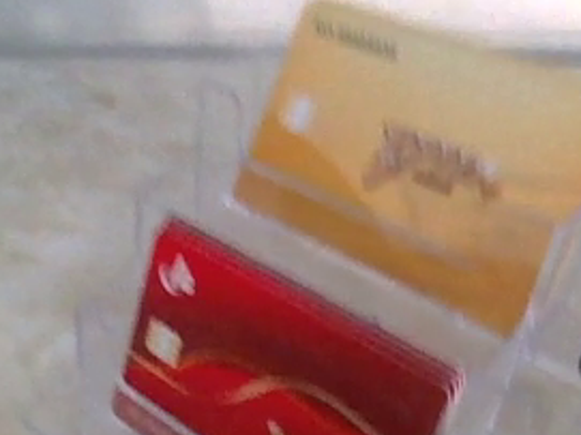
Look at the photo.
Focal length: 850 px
Looking at the picture, is the tan card at 434,155 down or up from the red card at 305,412? Just say which.
Up.
Which side of the image would the tan card at 434,155 move toward on its way to the red card at 305,412, the left or the right?
Left.
Is the tan card at 434,155 too wide for the jaws at an opening of 3cm? (yes/no)
Yes.
